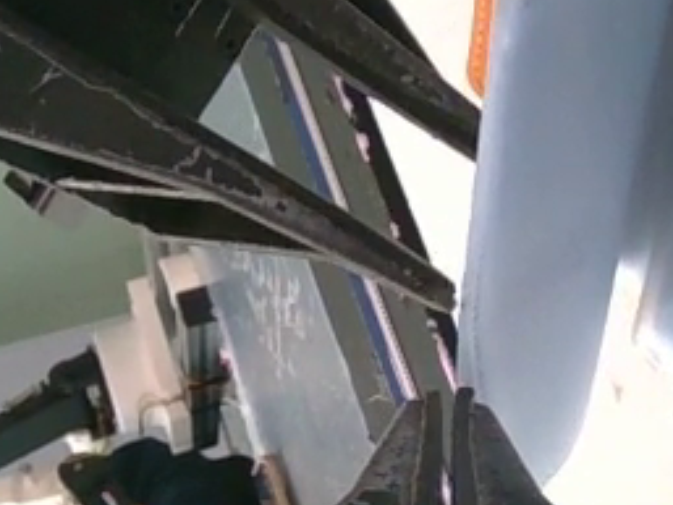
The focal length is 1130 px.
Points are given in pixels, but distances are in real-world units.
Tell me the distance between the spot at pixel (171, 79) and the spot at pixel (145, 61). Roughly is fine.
Straight line: 7 millimetres.
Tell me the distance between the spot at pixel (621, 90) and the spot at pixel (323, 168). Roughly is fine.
Straight line: 279 millimetres.
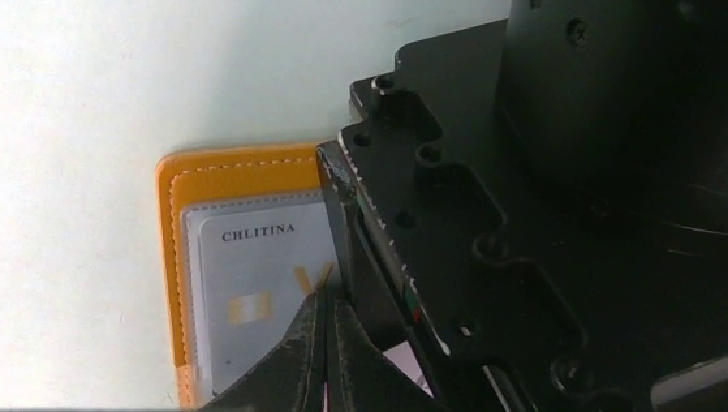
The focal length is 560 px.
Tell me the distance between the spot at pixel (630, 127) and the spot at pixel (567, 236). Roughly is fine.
Straight line: 18 millimetres.
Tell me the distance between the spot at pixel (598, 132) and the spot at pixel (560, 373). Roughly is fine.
Straight line: 30 millimetres.
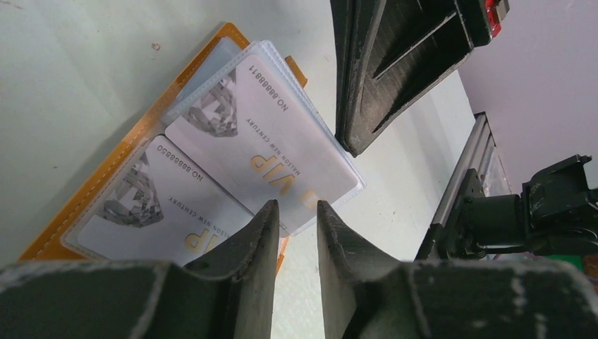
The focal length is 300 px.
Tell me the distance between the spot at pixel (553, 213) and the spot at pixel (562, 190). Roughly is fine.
Straight line: 28 millimetres.
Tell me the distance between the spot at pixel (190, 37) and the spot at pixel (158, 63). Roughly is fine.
Straight line: 27 millimetres.
